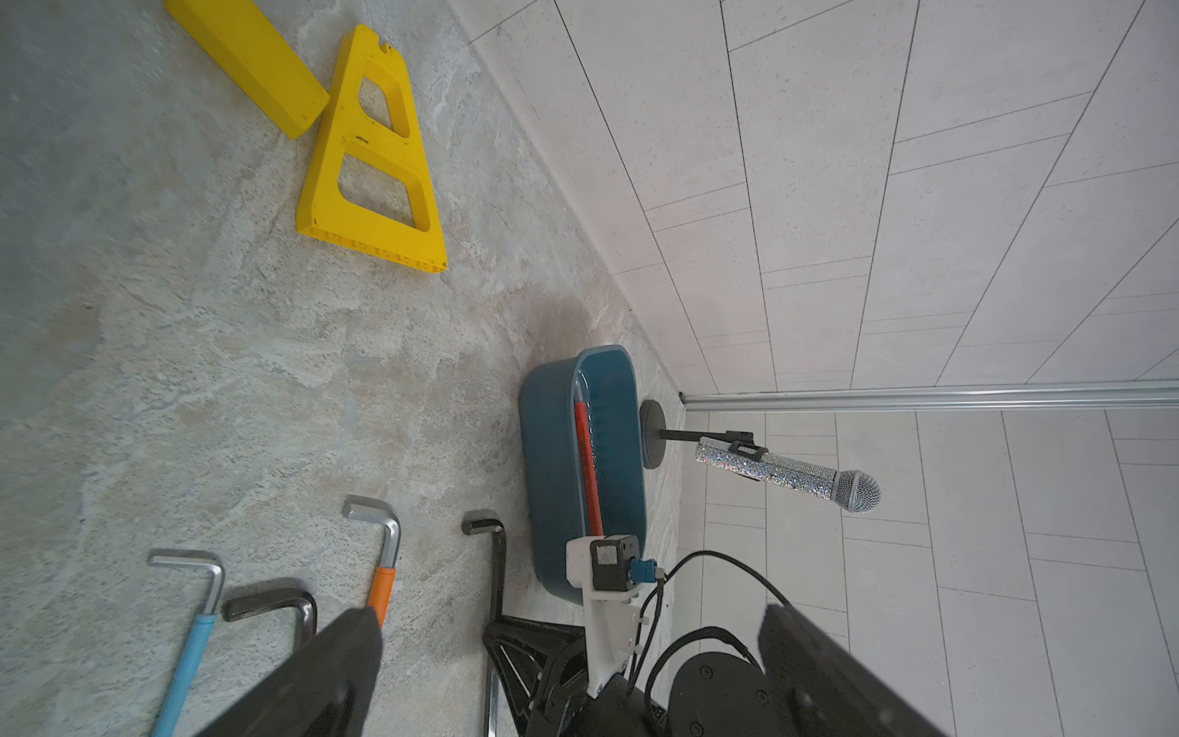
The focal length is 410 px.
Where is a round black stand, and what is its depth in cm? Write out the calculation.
Location: (653, 423)
Edges: (651, 399), (656, 467)
Size in the image = sqrt((656 - 651)**2 + (467 - 399)**2) = 68 px
Actual size ~ 11.0 cm
Depth = focal length * actual size / size in the image = 410 * 11.0 / 68 = 66.3 cm
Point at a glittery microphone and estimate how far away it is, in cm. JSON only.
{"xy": [849, 487], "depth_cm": 50.3}
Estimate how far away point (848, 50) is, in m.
0.329
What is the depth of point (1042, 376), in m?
0.675
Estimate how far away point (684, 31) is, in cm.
33.6
